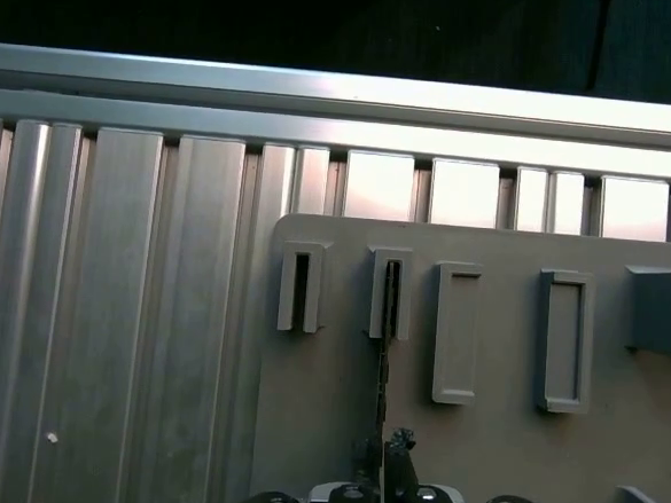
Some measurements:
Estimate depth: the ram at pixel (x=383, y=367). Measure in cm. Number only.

17.9

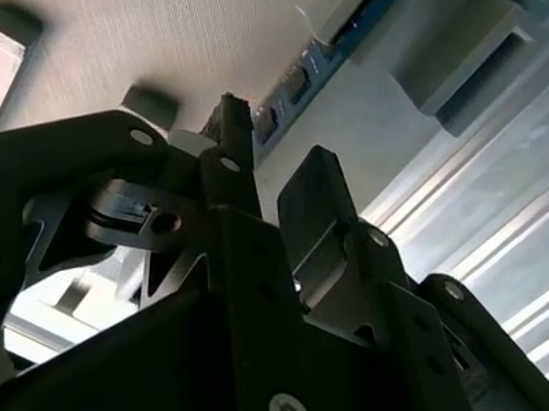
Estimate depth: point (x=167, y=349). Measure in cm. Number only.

7.5

